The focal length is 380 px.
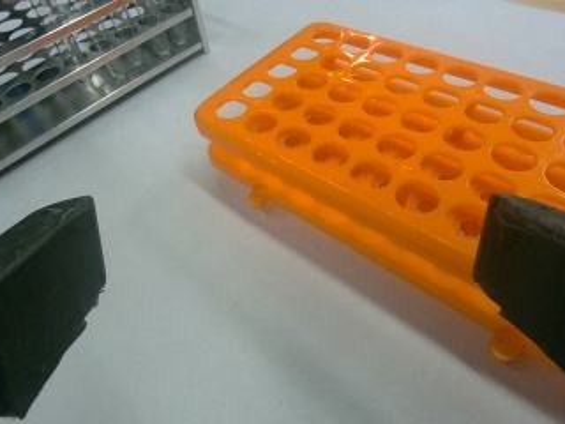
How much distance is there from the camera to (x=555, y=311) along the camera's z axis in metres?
0.072

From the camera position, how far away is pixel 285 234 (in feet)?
0.717

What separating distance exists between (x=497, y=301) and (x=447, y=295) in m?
0.089

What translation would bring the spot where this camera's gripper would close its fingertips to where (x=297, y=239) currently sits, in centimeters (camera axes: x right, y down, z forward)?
(0.6, 0.7, 10.3)

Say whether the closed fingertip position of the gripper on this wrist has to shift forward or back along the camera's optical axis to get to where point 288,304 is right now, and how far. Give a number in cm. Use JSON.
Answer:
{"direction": "forward", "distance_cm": 7.9}

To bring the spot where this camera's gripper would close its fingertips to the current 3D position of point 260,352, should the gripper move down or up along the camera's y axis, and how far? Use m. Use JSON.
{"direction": "down", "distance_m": 0.057}

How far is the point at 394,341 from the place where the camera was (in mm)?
177

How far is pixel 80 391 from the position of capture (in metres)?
0.172

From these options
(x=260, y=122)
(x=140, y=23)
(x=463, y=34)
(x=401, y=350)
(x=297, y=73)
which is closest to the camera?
(x=401, y=350)

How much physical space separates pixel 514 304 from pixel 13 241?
9.7 centimetres

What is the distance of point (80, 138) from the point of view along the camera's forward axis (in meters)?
0.287

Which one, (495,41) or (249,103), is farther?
(495,41)

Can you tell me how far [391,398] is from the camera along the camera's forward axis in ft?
0.534

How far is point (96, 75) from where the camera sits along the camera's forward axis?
0.287 metres

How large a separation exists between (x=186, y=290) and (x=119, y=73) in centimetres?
20.1

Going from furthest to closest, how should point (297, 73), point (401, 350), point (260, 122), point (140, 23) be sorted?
1. point (140, 23)
2. point (297, 73)
3. point (260, 122)
4. point (401, 350)

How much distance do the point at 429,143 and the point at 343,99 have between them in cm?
5.7

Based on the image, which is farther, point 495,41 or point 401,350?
point 495,41

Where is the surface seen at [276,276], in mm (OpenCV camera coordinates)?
(-4, 34, 202)

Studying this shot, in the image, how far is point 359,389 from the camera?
16.6 centimetres

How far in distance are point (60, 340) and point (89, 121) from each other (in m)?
0.275

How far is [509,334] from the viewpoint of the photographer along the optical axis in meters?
0.158

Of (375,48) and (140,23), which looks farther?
(140,23)

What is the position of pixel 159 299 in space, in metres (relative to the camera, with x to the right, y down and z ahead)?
(-0.065, 0.046, 0.198)

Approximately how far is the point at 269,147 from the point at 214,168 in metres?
0.074

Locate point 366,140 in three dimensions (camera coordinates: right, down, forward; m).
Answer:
(0.040, -0.035, 0.189)

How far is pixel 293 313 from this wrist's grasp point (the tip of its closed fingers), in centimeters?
8.7
